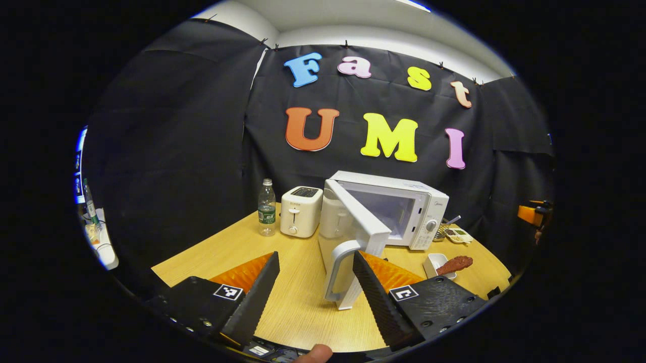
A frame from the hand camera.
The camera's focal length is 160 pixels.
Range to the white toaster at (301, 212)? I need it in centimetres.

50.9

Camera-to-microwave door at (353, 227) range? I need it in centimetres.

19.9

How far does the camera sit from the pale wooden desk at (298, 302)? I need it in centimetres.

24.2

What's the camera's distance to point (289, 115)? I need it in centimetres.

84.6

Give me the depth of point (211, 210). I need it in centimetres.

72.8

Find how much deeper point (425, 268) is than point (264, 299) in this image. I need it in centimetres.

26.6

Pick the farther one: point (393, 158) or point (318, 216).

point (393, 158)

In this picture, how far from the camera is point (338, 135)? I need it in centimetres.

85.0

